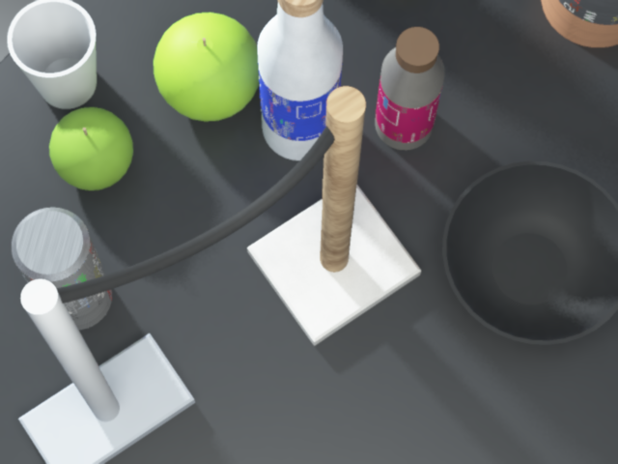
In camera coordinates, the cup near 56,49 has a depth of 115.5 cm.
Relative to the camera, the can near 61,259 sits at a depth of 97.7 cm.
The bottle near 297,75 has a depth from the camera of 100.5 cm.
